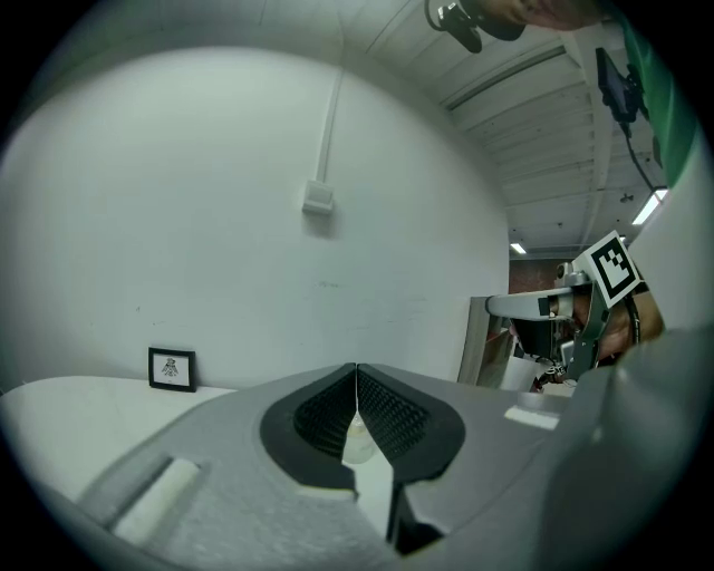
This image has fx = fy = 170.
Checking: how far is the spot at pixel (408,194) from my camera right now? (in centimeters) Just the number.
69.6

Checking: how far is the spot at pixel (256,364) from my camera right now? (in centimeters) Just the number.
42.8

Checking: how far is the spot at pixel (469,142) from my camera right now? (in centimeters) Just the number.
112.0

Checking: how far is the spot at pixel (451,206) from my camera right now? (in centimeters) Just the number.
87.2

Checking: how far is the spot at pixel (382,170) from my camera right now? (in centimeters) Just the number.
62.0

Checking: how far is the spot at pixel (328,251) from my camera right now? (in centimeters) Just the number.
52.8

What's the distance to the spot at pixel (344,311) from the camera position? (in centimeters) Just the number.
56.2

